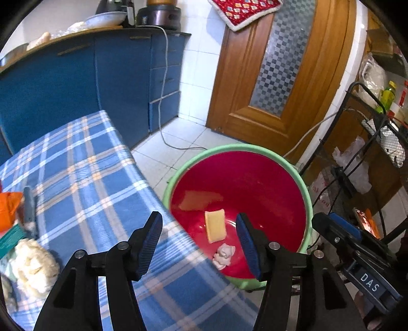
The camera is separated from the blue plaid tablecloth at (84, 178) by 17.4 centimeters.
The camera is separated from the crumpled white tissue wad at (224, 254) by 35.3 centimeters.
The camera is separated from the surface at (145, 247) by 7.8 centimeters.
The camera is separated from the yellow rectangular foam sponge at (215, 226) by 41.5 centimeters.
The camera is separated from the surface at (237, 141) by 126.3 centimeters.
The camera is separated from the surface at (126, 67) by 60.3 centimeters.
The vector from the yellow rectangular foam sponge at (215, 226) to the surface at (184, 156) has a length of 72.3 centimeters.
